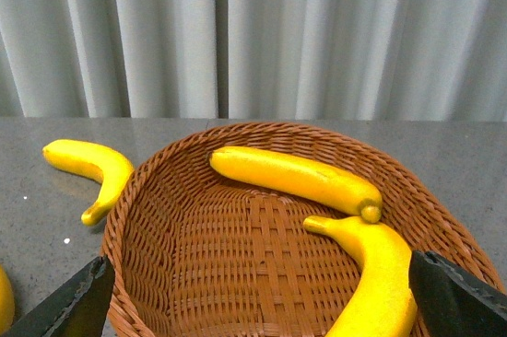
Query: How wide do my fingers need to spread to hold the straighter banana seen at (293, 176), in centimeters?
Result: Best guess: 4.0 cm.
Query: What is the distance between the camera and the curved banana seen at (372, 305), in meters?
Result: Approximately 0.228 m.
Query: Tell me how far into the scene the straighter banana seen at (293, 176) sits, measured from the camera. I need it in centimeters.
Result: The depth is 37.7 cm.
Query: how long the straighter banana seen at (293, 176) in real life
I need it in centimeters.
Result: Best guess, 17.8 cm.
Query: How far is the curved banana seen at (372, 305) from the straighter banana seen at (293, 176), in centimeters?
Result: Straight line: 17.1 cm.
